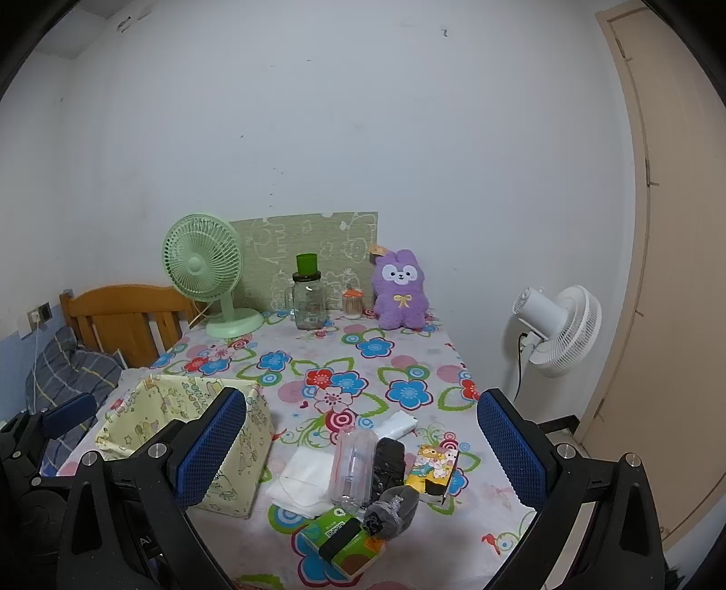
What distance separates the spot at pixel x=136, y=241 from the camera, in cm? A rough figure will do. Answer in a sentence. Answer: In camera coordinates, the spot at pixel x=136, y=241 has a depth of 74 centimetres.
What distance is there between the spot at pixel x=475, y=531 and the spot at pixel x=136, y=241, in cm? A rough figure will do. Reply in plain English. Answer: Straight-line distance, the spot at pixel x=475, y=531 to the spot at pixel x=136, y=241: 118 centimetres.
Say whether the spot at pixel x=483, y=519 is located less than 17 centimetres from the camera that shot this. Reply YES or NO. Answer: NO
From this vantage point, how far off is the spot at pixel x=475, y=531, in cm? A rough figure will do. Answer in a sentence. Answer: From the viewpoint of this photo, the spot at pixel x=475, y=531 is 21 centimetres away.
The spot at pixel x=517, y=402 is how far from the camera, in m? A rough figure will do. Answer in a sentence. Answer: From where the picture was taken, the spot at pixel x=517, y=402 is about 1.01 metres away.
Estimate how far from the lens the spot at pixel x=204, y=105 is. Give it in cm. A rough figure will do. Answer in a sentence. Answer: In camera coordinates, the spot at pixel x=204, y=105 has a depth of 59 centimetres.
